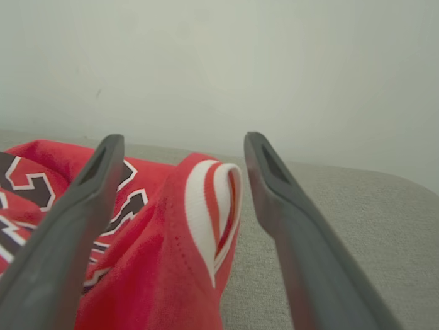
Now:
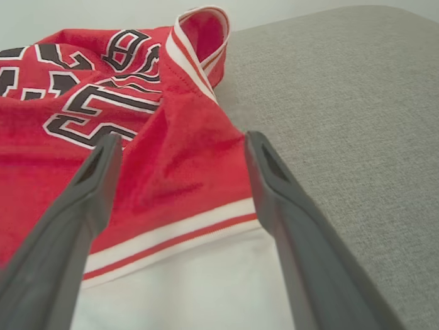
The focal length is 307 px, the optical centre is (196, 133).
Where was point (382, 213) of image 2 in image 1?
out of view
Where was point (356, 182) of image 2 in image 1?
out of view
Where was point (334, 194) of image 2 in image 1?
out of view
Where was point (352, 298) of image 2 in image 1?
on the gripper
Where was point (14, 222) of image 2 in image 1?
out of view
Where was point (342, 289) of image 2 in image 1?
on the gripper
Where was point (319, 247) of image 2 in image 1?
on the gripper
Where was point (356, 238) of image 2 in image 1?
out of view
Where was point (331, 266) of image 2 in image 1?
on the gripper
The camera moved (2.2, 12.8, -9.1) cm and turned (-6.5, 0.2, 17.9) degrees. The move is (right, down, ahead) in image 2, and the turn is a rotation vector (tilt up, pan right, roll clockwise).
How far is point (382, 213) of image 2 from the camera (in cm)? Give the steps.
In image 1: out of view, so can't triangulate
Depth ≈ 17.4 cm
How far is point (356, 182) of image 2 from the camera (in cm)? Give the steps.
In image 1: out of view, so can't triangulate
Depth ≈ 19.2 cm
